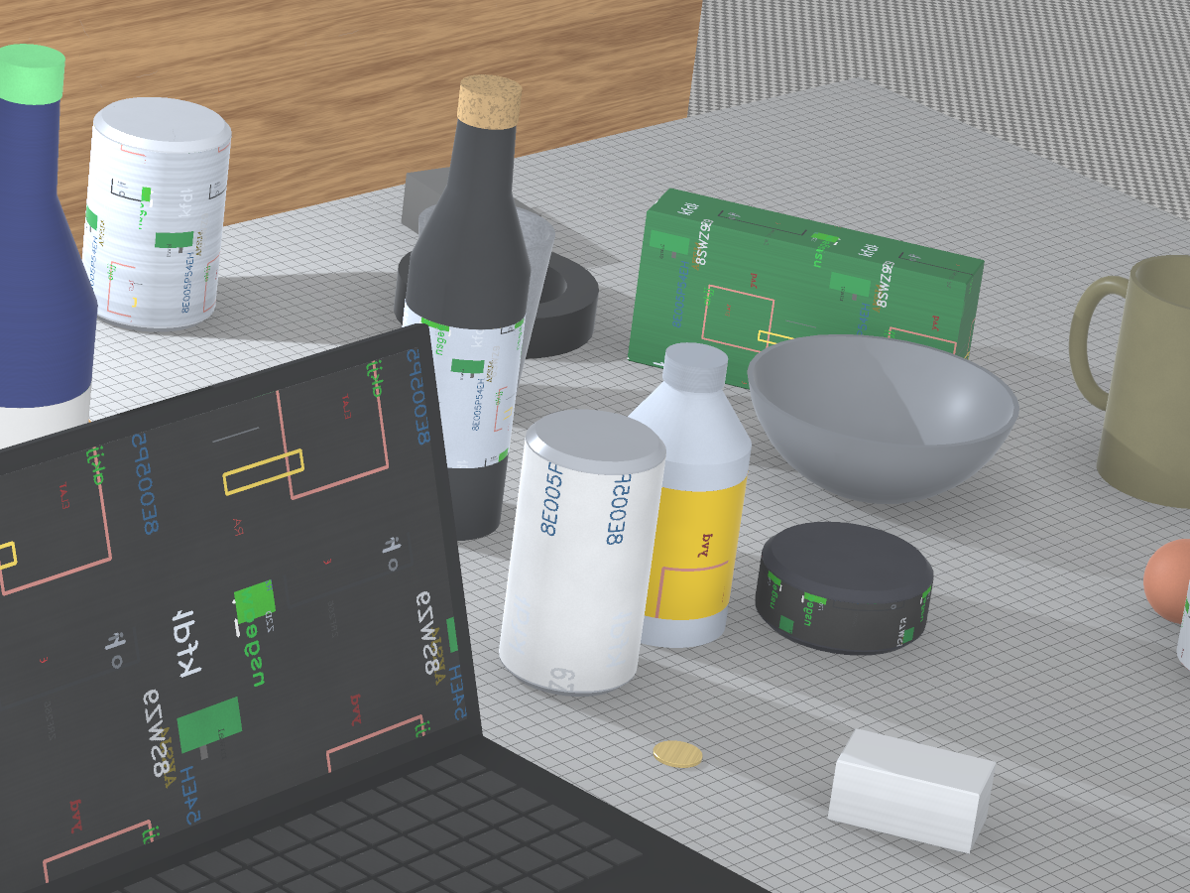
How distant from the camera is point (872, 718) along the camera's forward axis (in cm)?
229.0

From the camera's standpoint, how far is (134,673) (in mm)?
2046

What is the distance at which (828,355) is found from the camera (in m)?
2.582

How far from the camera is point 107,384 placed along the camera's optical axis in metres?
2.538

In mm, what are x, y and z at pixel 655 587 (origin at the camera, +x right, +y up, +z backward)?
(29, -68, -2321)

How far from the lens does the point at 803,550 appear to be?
2.370 m

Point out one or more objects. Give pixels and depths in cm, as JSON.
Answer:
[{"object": "bowl", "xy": [880, 415], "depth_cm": 258.3}, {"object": "bottle", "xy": [694, 498], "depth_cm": 230.1}]

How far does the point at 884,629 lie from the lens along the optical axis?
234.3cm

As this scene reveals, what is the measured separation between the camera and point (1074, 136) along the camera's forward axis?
555.8cm

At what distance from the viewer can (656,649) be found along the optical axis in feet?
7.645

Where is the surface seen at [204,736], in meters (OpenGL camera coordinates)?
(-0.168, -0.125, -2.078)

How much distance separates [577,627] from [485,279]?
0.657 ft

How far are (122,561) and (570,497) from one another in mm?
269

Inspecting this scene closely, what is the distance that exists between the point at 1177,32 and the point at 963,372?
3.448 m

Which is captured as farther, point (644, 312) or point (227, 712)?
point (644, 312)

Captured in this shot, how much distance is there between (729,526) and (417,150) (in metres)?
0.813

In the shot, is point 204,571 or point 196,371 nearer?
point 204,571

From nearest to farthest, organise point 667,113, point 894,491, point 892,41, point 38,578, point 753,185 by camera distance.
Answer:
point 38,578 → point 894,491 → point 753,185 → point 667,113 → point 892,41
